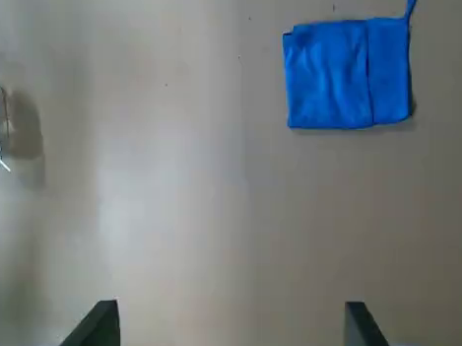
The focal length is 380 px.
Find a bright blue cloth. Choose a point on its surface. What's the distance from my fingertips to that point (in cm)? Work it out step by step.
Where the fingertips would meet: pixel (234, 304), depth ≈ 15.6 cm
Bright blue cloth: pixel (347, 68), depth ≈ 53.0 cm
Forward = object depth − fingertip depth = 53.0 − 15.6 = 37.4 cm
Right of the fingertips ≈ 13.6 cm
Down from the fingertips ≈ -19.8 cm
Distance = √(forward² + right² + down²) = √(37.4² + 13.6² + (-19.8)²) = 44.4 cm
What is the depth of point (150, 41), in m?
0.56
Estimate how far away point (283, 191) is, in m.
0.58
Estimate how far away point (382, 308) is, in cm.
59.8
